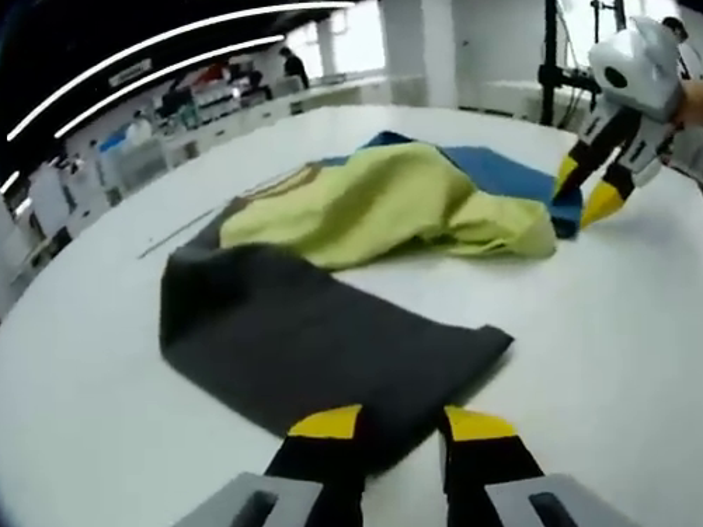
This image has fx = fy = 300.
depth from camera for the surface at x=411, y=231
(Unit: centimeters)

19.6 cm

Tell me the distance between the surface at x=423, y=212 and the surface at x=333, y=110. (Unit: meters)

0.890 m

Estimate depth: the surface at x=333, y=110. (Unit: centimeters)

93.0 cm

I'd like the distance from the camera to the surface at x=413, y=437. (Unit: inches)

4.2 in

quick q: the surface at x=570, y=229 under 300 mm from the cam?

yes

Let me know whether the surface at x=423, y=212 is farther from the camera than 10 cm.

yes

